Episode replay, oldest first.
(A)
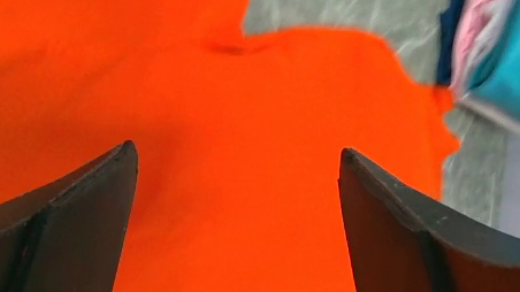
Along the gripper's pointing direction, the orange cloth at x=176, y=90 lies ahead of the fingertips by 5.8 inches.
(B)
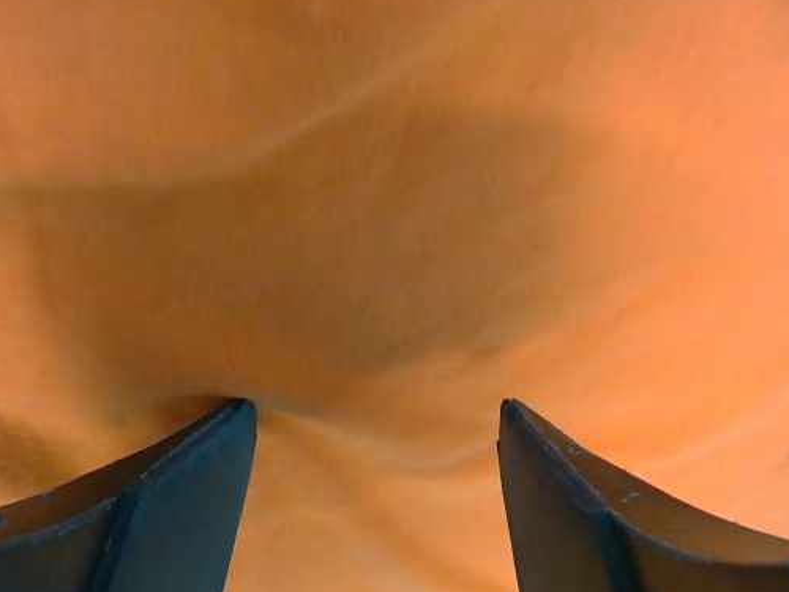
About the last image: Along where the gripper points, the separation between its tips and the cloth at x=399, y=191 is 1.0 inches.
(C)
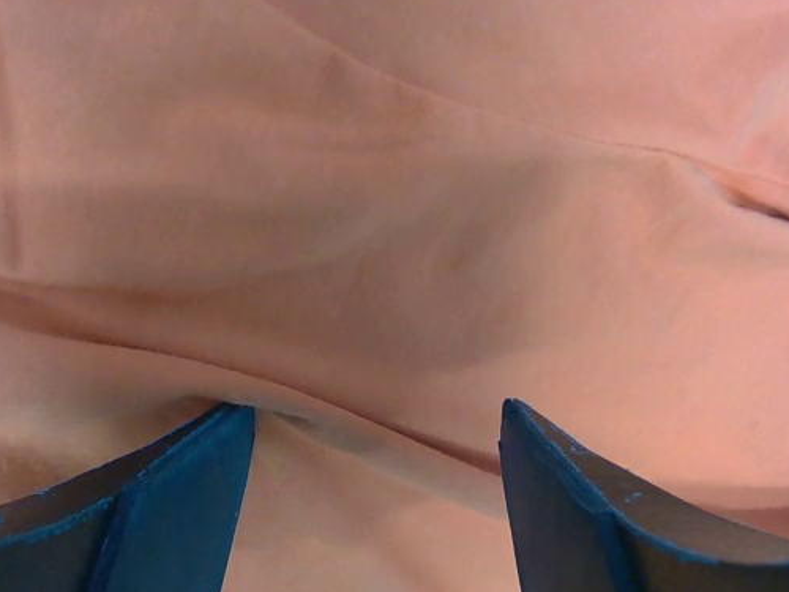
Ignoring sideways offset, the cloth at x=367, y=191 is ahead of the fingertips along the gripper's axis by 1.1 inches.
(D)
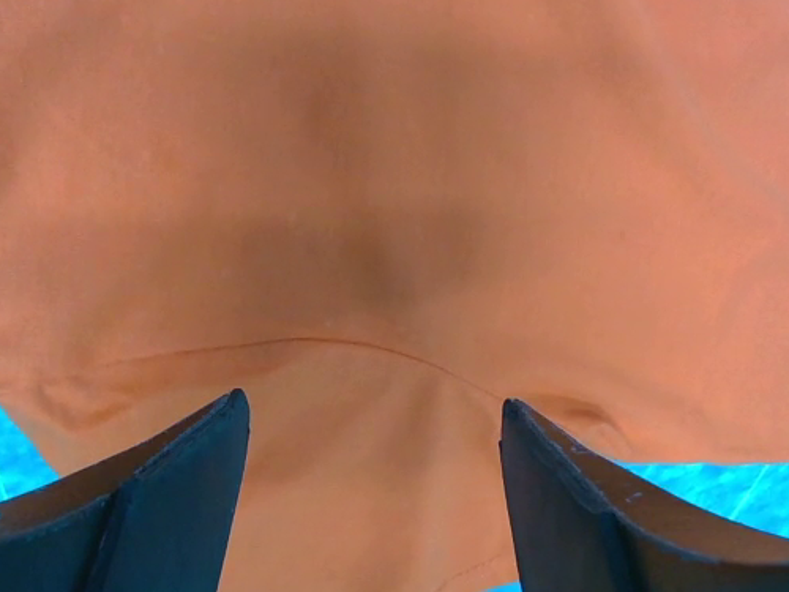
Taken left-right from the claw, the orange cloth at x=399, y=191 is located 0.2 inches right.
